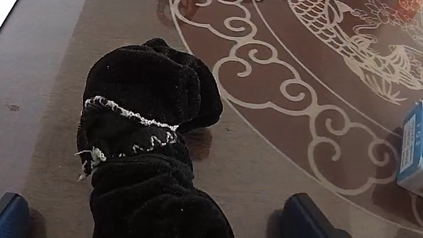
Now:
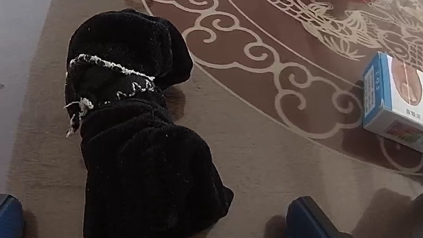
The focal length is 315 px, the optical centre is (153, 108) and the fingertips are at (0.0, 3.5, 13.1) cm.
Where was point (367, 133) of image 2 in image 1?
[400, 189]
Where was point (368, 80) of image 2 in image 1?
[408, 131]
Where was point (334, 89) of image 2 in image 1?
[371, 138]
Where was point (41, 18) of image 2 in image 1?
[67, 31]
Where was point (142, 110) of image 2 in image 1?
[159, 170]
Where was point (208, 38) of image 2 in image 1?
[243, 71]
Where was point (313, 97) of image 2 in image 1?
[348, 146]
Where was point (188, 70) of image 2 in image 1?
[217, 113]
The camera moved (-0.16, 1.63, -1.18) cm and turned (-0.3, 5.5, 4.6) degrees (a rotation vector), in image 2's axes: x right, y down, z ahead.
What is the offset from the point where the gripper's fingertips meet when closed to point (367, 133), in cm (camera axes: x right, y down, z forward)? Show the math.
Match in image 1: (400, 189)
Lens distortion: too large to triangulate
Depth by eye: about 13.8 cm
Right of the camera: about 11.3 cm
Down from the camera: about 1.3 cm
Offset = (right, down, depth) - fingertips = (11.3, 1.3, 13.8) - (0.0, 3.5, 13.1) = (11.3, -2.2, 0.7) cm
Would the fingertips close on that exact spot? no
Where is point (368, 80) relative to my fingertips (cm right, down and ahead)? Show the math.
Match in image 1: (408, 131)
Lens distortion: too large to triangulate
Depth by eye: about 14.6 cm
Right of the camera: about 12.0 cm
Down from the camera: about -1.6 cm
Offset = (right, down, depth) - fingertips = (12.0, -1.6, 14.6) - (0.0, 3.5, 13.1) = (12.0, -5.1, 1.5) cm
Would the fingertips close on that exact spot? no
